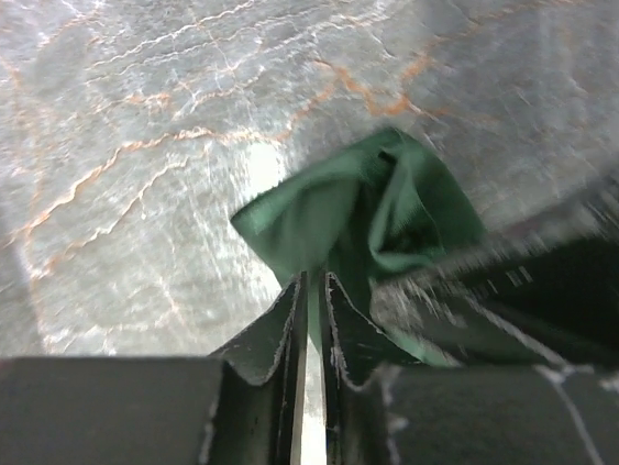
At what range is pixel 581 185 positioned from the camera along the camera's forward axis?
16.9 cm

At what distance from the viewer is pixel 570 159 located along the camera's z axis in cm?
16.7

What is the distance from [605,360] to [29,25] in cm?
23.4

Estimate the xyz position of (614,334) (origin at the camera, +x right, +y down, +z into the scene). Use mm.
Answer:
(72, 24, 99)

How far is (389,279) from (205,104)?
0.339ft

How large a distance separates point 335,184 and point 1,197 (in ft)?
0.517

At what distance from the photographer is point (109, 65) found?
0.588 ft

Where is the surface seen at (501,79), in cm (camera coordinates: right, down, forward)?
(7.4, -5.9, 16.2)

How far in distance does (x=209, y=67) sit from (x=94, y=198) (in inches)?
3.14

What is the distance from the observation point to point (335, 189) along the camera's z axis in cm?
16.8

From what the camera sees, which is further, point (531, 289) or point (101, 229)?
point (101, 229)

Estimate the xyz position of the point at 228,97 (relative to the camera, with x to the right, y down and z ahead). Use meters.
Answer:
(-0.033, -0.055, 0.177)

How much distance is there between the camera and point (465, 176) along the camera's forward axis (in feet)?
0.570

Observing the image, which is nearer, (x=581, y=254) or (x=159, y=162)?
(x=581, y=254)

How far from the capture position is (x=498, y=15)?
157 millimetres

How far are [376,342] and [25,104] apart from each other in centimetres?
18.7

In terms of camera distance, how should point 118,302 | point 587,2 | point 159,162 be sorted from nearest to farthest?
1. point 587,2
2. point 159,162
3. point 118,302

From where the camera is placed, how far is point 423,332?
0.464 ft

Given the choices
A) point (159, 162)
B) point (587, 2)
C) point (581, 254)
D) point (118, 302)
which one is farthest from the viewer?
point (118, 302)

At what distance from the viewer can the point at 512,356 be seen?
11.8 centimetres

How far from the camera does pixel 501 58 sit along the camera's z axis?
6.32 inches
